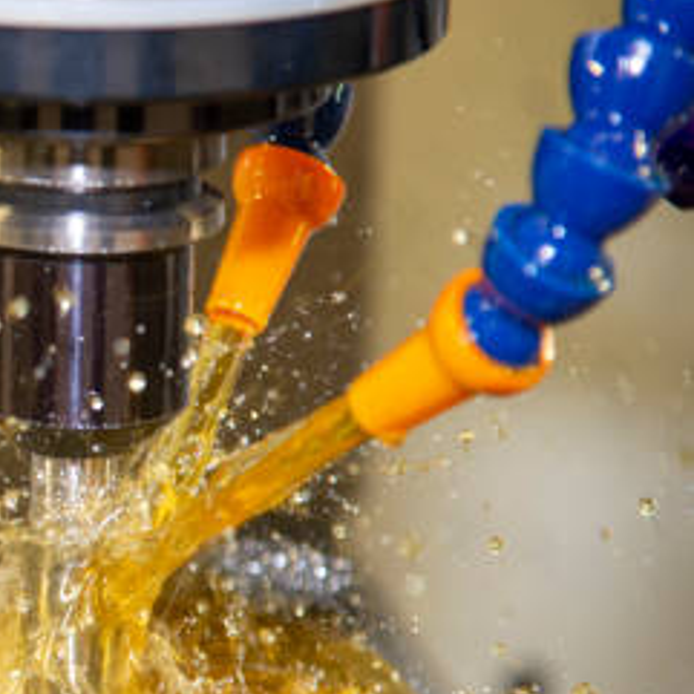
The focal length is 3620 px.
The orange coolant nozzle near <436, 370> appears at a camera distance of 74 centimetres.
In camera coordinates, point <84, 660> has a depth of 85 centimetres.
The estimated distance from the orange coolant nozzle near <436, 370> to point <634, 364> is 38 centimetres.
The camera's distance to point <634, 364> comes out to 110 centimetres.
When point <554, 300> and point <79, 640> are compared by camera distance, the farther is point <79, 640>.
In the real scene, point <554, 300> and point <84, 660> are separated by 18 centimetres, point to point.
